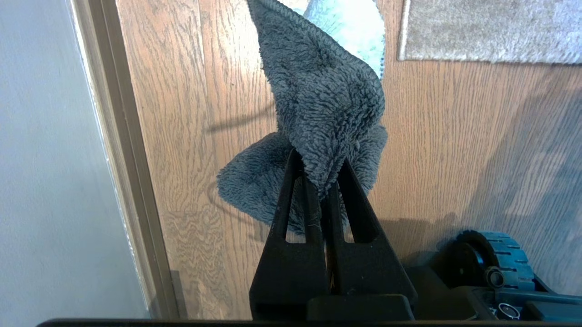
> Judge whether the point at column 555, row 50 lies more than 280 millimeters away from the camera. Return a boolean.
true
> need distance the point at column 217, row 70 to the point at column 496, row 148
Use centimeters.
Estimated: 46.3 centimeters.
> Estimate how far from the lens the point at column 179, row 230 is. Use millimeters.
Depth: 565 millimeters.
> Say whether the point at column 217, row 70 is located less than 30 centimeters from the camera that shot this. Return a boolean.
false
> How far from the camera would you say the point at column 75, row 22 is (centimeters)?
Around 35.3 centimeters.
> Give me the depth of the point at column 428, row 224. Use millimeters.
Maybe 546 millimeters.
